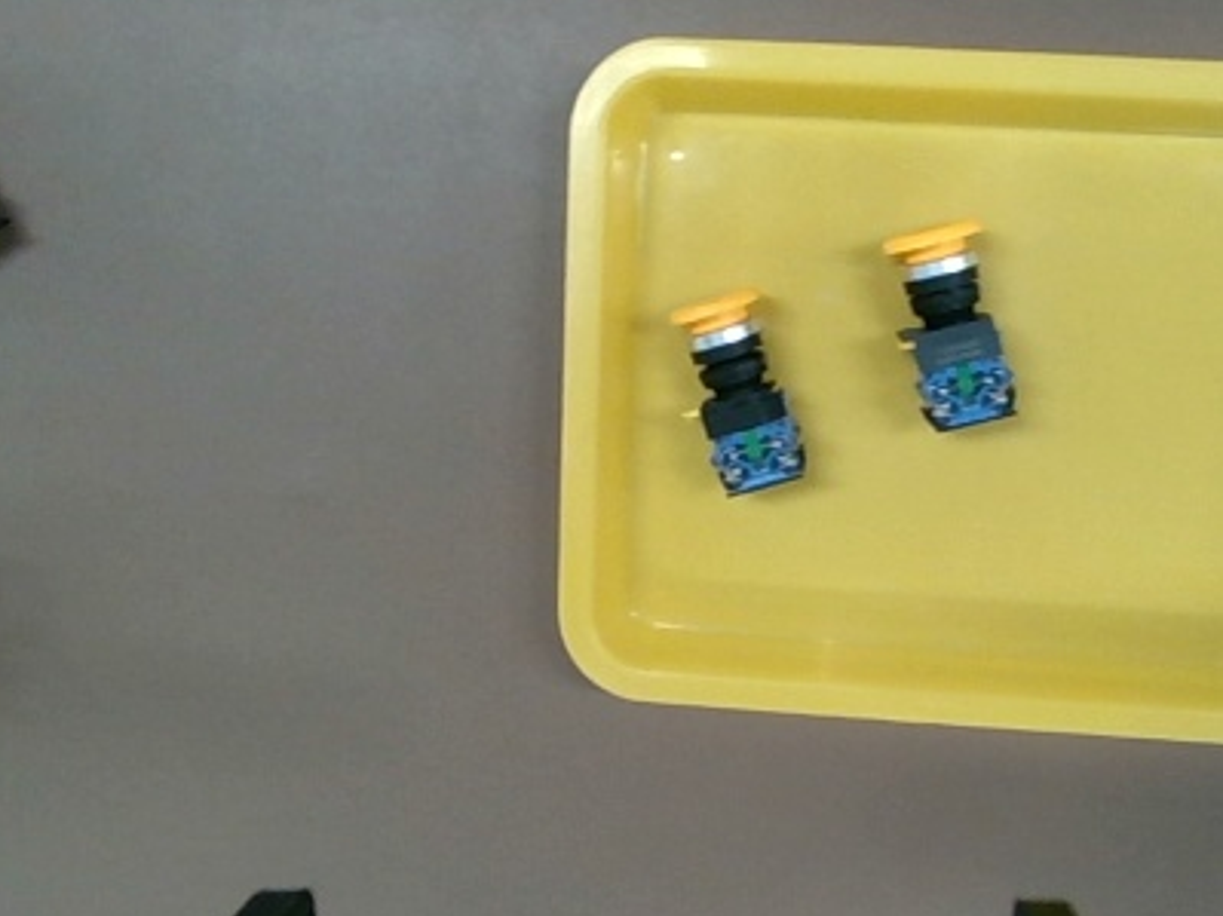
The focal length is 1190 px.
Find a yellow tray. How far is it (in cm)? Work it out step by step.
Pixel: (1154, 556)
Edge pixels: (985, 724), (1017, 57)
Apparent size = √((1017 − 985)² + (724 − 57)²) = 668 px
Actual size ≈ 26.4 cm
Distance from the camera = focal length × actual size / apparent size = 1190 × 26.4 / 668 = 47.0 cm
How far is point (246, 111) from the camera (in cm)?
49.5
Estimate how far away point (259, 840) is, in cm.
55.3
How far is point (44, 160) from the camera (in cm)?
50.5
